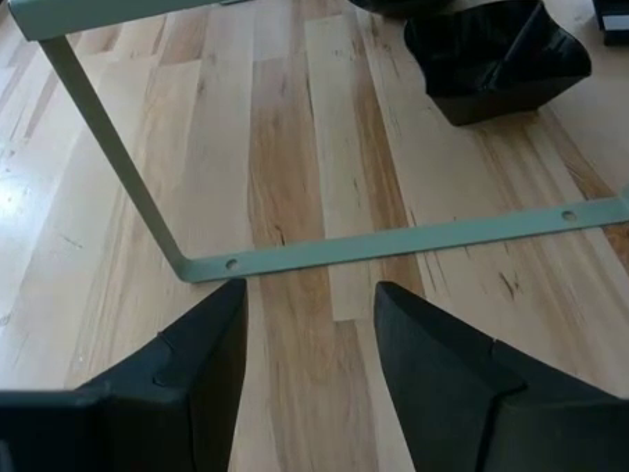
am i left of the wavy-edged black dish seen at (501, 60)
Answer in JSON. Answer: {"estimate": true}
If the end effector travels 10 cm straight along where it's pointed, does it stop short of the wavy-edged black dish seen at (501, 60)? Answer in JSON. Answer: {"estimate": true}
